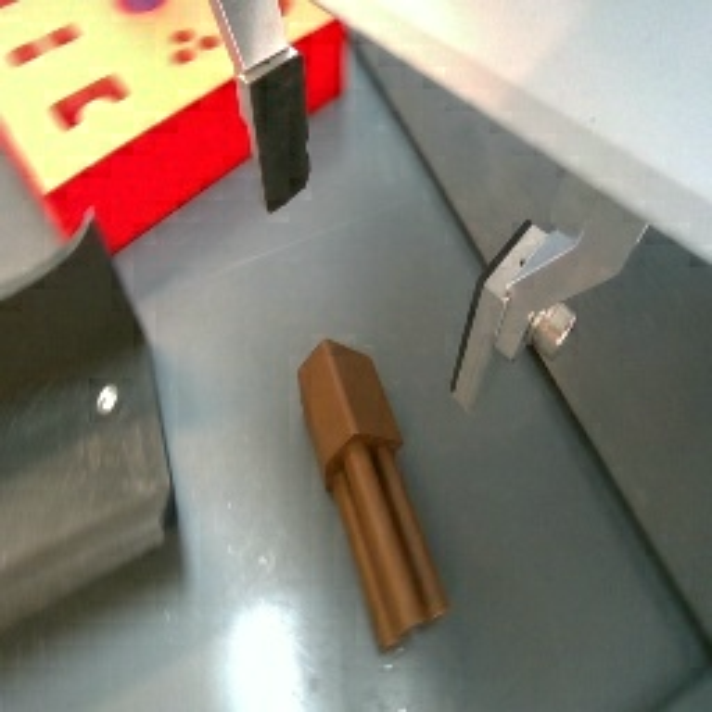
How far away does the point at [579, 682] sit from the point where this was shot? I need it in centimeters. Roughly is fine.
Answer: about 18 cm
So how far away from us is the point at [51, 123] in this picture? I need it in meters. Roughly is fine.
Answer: about 0.26 m
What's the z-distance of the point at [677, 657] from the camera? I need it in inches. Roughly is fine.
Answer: about 7 in
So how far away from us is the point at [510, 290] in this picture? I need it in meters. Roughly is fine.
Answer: about 0.10 m
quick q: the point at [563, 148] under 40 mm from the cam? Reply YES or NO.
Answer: NO
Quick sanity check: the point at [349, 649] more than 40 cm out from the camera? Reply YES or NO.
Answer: NO
